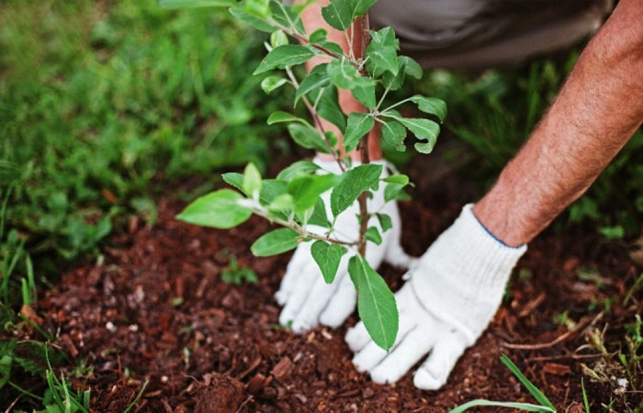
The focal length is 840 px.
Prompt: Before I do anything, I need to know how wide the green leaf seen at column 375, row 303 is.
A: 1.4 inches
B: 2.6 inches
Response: A

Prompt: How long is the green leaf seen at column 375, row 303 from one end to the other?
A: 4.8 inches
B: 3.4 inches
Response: B

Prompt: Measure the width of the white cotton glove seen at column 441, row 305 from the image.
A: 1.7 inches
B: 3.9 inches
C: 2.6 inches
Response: B

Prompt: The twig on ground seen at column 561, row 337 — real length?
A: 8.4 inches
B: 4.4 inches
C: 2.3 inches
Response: B

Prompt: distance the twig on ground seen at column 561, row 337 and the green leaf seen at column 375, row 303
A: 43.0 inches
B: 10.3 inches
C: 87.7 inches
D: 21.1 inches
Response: B

